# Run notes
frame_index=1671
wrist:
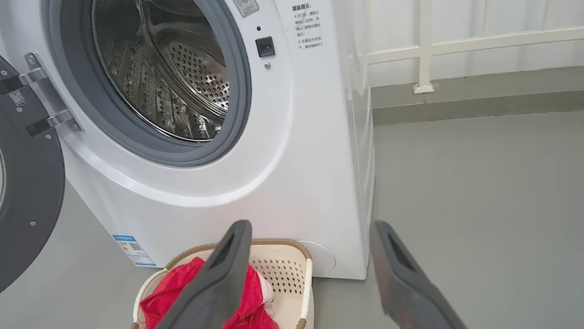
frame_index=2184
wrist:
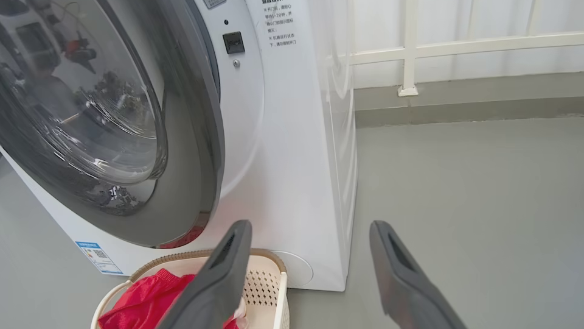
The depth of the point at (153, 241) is 0.449 meters.
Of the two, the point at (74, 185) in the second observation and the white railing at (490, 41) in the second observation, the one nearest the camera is the point at (74, 185) in the second observation.
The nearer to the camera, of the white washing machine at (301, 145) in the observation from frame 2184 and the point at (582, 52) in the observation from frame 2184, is the white washing machine at (301, 145) in the observation from frame 2184.
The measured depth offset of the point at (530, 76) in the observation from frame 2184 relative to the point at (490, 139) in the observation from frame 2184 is 0.230 meters.
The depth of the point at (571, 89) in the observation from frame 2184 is 1.058 meters.
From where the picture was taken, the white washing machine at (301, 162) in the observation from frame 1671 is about 0.479 meters away.
